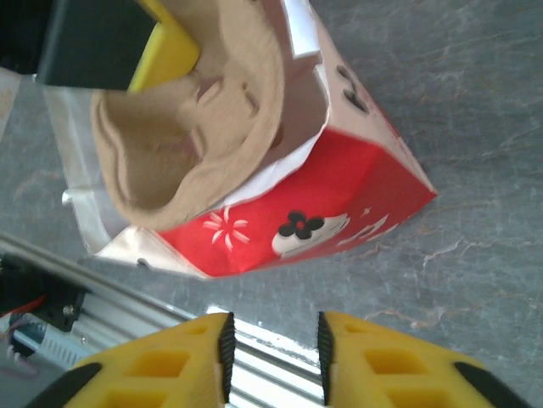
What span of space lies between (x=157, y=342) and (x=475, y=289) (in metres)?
0.320

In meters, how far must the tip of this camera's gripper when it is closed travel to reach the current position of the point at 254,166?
0.056

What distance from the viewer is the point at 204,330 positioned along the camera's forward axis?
0.256 feet

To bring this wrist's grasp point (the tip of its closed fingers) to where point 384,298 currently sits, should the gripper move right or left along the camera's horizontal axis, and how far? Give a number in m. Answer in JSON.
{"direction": "right", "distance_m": 0.110}

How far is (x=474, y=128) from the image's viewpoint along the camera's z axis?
327mm

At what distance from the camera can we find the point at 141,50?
139 mm

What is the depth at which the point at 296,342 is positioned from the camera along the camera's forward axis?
0.361 m

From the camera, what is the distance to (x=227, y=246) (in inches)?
6.43

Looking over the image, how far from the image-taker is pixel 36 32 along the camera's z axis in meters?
0.130

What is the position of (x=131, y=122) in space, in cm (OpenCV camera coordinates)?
(-7.5, -4.1, 17.1)

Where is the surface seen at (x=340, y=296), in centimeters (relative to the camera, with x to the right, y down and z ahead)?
(6.9, 10.0, 35.0)

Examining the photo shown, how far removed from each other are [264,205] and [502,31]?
1.133 ft

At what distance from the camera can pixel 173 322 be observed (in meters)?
0.421

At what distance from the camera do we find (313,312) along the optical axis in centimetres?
35.8

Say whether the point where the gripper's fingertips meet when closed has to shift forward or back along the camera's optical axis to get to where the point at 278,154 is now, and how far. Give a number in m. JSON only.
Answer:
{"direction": "forward", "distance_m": 0.029}

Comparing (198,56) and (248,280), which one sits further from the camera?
(248,280)

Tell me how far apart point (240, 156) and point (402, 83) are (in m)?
0.304

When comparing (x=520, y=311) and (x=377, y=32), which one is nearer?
(x=520, y=311)

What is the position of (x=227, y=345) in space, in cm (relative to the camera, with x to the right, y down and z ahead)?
(-1.2, 3.7, 8.4)

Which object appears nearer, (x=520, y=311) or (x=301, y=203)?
(x=301, y=203)

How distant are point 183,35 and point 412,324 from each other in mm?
313

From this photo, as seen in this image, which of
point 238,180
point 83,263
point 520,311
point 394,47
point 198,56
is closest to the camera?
point 238,180

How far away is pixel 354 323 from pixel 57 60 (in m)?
0.147

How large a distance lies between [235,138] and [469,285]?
0.268 m

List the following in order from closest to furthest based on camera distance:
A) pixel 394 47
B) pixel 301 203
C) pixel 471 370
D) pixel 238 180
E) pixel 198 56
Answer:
pixel 471 370 < pixel 238 180 < pixel 301 203 < pixel 198 56 < pixel 394 47

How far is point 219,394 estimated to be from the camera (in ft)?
0.243

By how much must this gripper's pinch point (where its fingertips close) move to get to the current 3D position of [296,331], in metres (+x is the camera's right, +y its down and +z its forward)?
(0.023, 0.107, 0.268)
